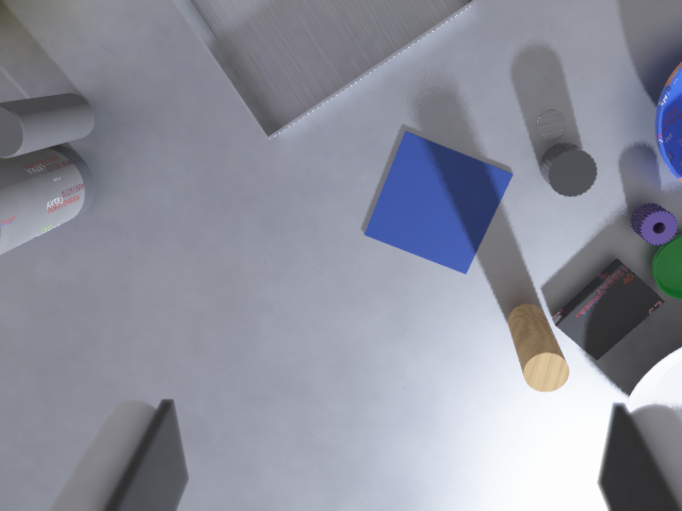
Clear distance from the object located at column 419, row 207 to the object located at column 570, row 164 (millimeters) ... 20
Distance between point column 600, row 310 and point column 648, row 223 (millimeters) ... 75
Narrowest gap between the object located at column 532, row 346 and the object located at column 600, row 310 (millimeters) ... 4
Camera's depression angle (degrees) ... 69
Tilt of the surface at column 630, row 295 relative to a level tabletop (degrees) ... 0
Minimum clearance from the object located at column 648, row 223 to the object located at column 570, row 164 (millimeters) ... 48
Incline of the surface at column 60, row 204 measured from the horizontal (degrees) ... 90
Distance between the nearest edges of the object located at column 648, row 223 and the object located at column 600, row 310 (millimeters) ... 23
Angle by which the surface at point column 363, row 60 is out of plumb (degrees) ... 90
